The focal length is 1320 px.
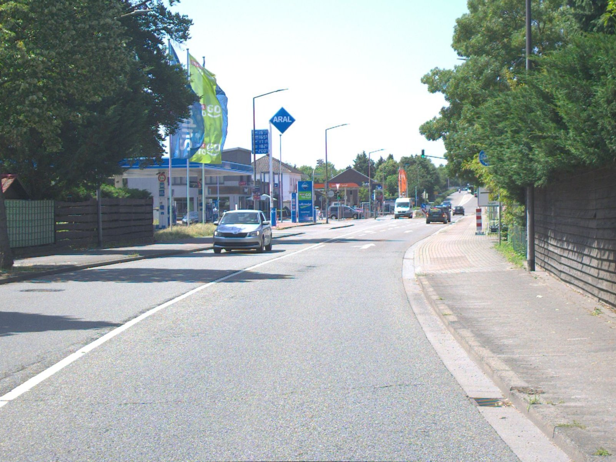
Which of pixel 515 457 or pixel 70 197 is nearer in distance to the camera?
pixel 515 457

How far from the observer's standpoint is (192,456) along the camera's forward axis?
7840 mm

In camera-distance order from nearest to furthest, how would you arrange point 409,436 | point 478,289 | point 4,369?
point 409,436 < point 4,369 < point 478,289

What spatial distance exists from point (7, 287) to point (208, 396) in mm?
14259

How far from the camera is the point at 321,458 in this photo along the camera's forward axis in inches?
308

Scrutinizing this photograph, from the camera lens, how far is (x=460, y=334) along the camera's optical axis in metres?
15.9

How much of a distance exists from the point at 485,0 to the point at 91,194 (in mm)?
16114

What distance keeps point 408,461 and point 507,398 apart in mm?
3054

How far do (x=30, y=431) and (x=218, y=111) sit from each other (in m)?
64.1

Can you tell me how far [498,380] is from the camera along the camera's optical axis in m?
11.7

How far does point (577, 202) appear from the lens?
2263 cm

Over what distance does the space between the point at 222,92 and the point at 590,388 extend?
6255 centimetres

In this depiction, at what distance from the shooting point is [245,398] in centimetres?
1033

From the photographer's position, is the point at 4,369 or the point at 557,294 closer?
the point at 4,369

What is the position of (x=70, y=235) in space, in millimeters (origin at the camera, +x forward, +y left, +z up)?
(44315, 7989, -155)

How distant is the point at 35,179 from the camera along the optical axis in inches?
1653

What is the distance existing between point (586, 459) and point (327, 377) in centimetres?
414

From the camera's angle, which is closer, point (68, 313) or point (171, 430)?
point (171, 430)

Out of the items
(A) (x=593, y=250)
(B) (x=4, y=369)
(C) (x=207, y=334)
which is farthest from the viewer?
(A) (x=593, y=250)

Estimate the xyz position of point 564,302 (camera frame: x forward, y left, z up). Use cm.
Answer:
(1933, -376, -104)

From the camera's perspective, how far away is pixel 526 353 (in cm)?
1293

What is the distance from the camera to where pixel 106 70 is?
30501mm

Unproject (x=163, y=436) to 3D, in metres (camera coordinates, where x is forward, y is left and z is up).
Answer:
(8.58, 0.94, -1.33)
